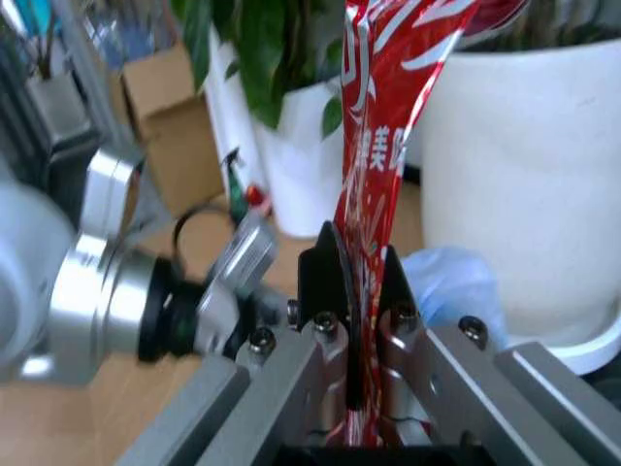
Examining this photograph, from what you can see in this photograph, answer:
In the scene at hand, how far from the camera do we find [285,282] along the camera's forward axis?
104.1 cm

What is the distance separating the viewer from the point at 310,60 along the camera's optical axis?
3.481 feet

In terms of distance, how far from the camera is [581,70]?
396 mm

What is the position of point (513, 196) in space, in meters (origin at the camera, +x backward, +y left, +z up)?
(-0.492, -0.325, 0.045)

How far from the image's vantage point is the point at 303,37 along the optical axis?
1.04 m

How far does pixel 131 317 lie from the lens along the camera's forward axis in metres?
0.24

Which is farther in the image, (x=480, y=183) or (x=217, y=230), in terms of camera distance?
(x=217, y=230)

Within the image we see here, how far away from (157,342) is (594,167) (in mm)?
571

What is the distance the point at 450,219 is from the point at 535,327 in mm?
214

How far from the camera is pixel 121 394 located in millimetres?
883

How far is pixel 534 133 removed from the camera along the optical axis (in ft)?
1.46

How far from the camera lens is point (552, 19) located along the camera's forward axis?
0.52 metres

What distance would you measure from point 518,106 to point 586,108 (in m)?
0.08

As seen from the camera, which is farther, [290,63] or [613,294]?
[290,63]

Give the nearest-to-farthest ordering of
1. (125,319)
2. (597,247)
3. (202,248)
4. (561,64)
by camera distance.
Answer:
1. (125,319)
2. (561,64)
3. (597,247)
4. (202,248)

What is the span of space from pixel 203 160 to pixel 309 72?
2.403 ft

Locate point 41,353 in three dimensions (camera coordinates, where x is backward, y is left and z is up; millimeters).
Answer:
(-230, 196, -66)
